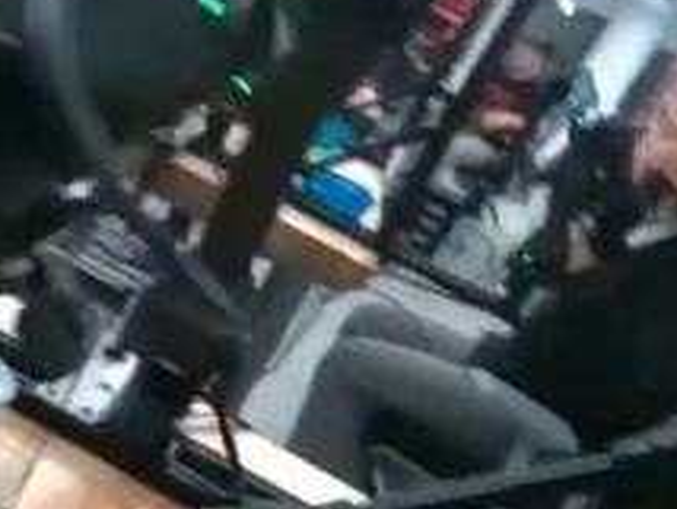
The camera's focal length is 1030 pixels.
Between the point at 173,497 and the point at 440,297, which is nearer the lens?
Answer: point at 173,497
how far away is the point at 440,297 from the point at 294,392
Answer in m. Digits only.
Answer: 0.36
Under 1.3 meters from the camera, the point at 672,243? Return a boolean.
Answer: False
